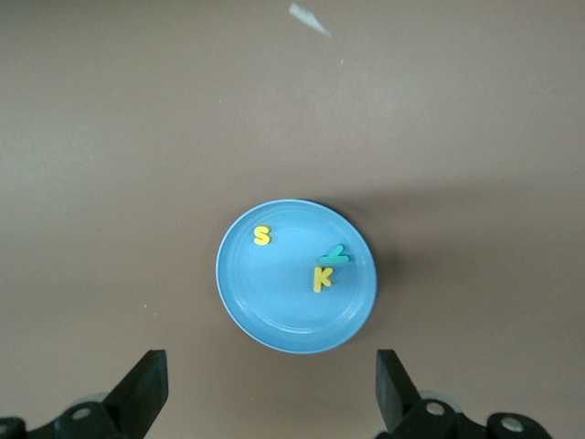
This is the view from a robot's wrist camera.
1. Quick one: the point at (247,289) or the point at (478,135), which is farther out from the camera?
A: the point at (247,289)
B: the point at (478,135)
A
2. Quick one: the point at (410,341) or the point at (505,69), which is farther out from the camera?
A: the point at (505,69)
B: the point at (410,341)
B
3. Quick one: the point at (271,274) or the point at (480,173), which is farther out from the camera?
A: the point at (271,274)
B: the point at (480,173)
A
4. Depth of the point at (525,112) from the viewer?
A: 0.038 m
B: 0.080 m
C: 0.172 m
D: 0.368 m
D
